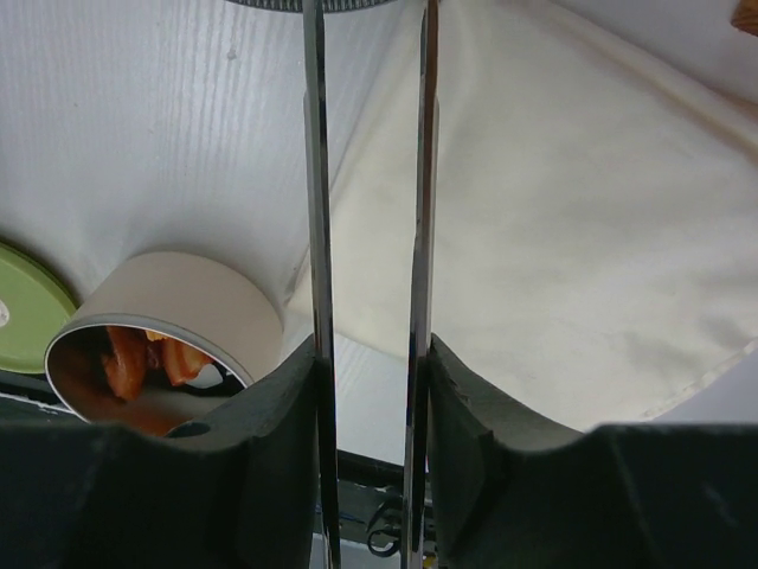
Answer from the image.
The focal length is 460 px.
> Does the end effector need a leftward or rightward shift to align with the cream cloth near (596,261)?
right
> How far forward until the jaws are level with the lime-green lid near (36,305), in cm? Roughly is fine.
9 centimetres ahead.
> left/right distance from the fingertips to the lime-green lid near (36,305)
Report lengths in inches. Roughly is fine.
Should be 8 inches left.
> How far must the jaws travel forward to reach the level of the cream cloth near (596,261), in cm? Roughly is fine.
Around 7 centimetres to go.
